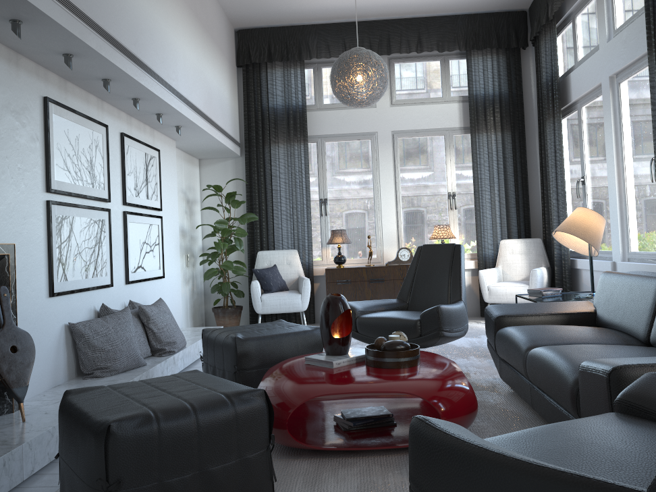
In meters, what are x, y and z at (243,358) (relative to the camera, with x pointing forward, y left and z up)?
(3.25, 0.46, -0.60)

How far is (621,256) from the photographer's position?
4.72 metres

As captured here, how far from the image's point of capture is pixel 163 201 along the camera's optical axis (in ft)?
16.9

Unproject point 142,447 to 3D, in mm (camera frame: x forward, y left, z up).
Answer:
(1742, 535, -578)

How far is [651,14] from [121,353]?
3.90m

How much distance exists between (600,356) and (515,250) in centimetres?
403

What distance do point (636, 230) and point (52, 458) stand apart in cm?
416

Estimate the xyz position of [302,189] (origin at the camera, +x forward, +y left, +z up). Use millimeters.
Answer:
(6543, 285, 616)

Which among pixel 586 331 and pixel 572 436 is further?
pixel 586 331

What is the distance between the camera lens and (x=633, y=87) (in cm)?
445

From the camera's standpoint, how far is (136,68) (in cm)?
357

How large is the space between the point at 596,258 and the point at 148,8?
418cm

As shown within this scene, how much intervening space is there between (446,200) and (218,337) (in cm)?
385

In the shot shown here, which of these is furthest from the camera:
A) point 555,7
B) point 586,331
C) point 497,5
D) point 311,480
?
point 497,5

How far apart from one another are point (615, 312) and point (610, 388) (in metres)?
1.43

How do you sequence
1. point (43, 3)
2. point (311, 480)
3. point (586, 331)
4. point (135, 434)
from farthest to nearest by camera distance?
point (586, 331)
point (43, 3)
point (311, 480)
point (135, 434)

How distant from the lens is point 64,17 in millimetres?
2689

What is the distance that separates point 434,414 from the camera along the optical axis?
2.84 meters

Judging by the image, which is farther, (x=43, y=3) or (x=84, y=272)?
(x=84, y=272)

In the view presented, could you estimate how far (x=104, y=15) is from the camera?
313 cm

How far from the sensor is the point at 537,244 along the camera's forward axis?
241 inches

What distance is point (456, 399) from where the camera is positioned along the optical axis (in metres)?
2.36
